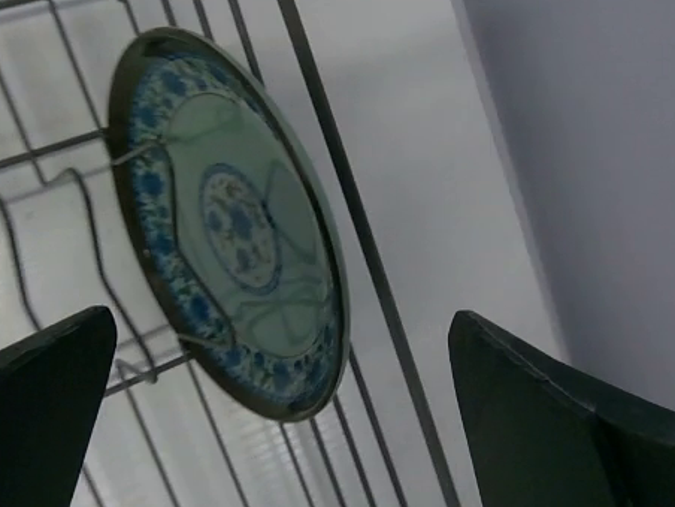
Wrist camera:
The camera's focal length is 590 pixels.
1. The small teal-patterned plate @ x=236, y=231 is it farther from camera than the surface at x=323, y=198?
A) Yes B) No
A
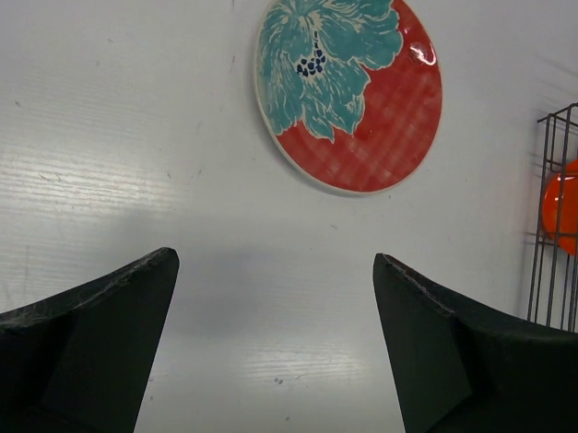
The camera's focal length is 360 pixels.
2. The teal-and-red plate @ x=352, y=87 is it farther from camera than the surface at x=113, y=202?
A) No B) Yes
B
